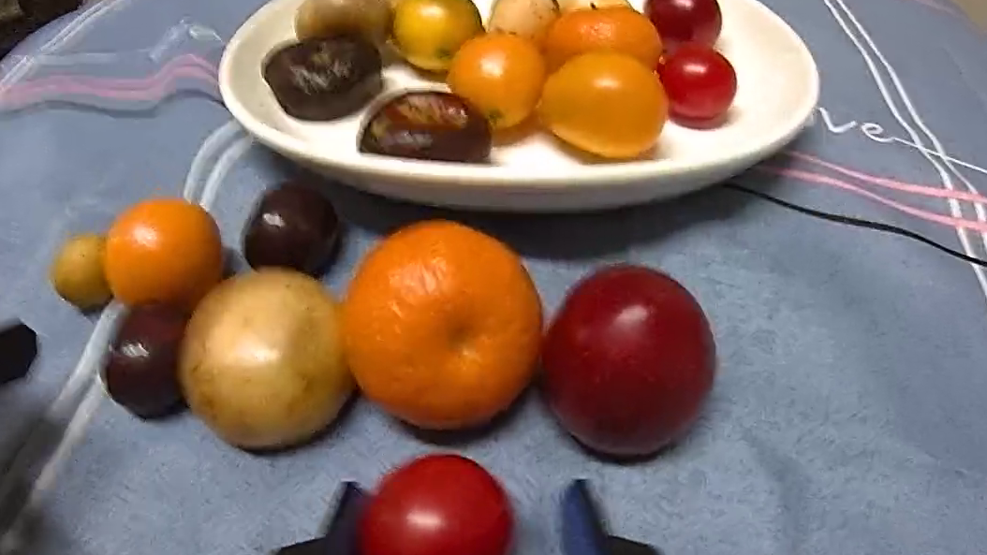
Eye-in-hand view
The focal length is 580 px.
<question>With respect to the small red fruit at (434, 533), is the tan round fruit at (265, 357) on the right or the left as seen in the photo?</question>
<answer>Left.</answer>
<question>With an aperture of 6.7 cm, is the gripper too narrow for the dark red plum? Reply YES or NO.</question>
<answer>NO.</answer>
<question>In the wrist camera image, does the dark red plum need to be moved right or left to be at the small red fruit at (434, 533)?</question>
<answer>Left.</answer>
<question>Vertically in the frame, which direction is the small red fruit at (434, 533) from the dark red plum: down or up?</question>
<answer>Down.</answer>
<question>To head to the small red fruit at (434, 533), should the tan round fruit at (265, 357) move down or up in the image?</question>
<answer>Down.</answer>
